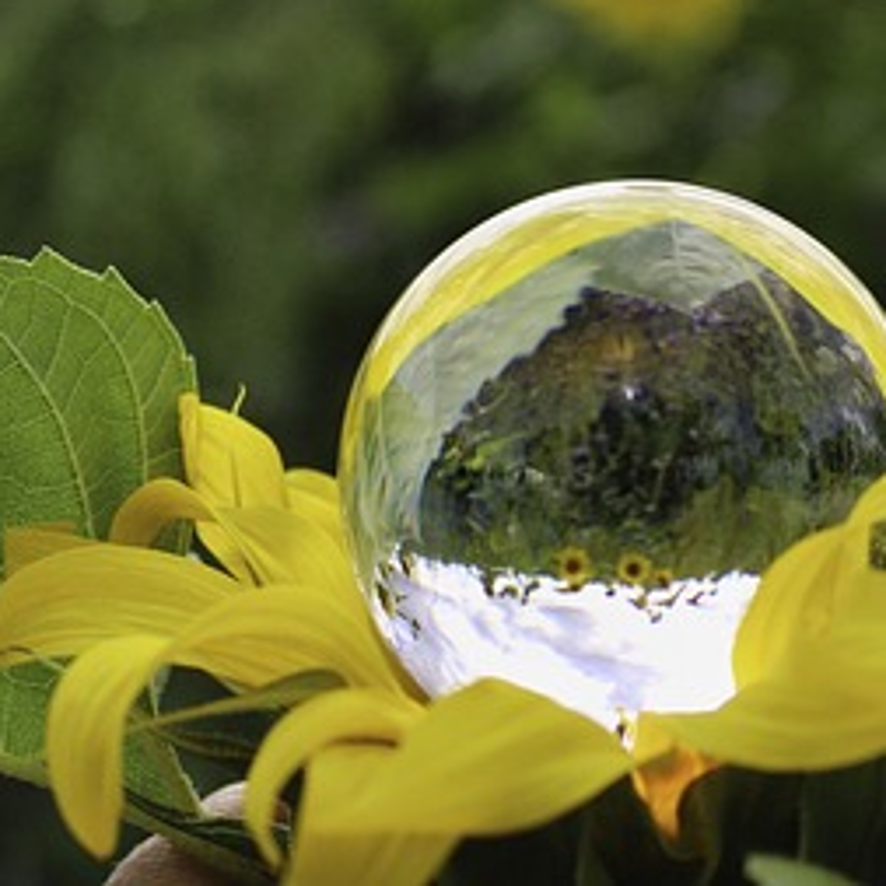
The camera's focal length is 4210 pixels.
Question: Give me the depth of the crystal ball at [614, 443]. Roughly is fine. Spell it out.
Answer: Fifty-three centimetres.

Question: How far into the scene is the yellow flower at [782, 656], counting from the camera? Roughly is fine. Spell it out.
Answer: Forty-nine centimetres.

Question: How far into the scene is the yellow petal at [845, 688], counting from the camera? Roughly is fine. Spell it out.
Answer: Forty-seven centimetres.

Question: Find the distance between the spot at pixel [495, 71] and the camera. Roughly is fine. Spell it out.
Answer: Two hundred seventy-nine centimetres.

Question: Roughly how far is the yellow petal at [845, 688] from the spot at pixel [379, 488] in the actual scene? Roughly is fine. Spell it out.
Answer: Nine centimetres.

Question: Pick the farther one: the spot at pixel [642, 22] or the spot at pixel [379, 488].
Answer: The spot at pixel [642, 22].

